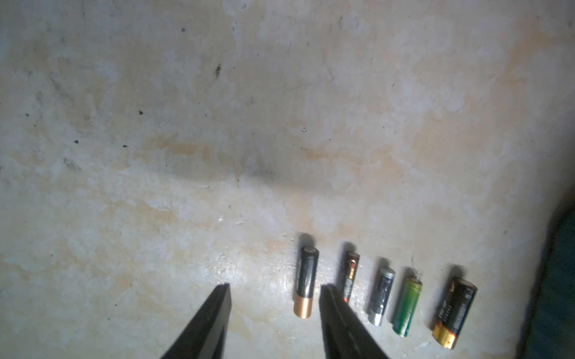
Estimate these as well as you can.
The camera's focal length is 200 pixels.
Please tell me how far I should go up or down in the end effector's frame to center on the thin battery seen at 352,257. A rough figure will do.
Down 3 cm.
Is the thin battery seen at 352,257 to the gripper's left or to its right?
Right.
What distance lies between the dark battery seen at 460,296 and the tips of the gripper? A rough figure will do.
14 cm.
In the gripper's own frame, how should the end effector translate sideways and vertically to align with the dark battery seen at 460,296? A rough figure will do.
Right 13 cm; down 5 cm.
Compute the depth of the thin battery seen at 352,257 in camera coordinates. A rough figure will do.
15 cm.
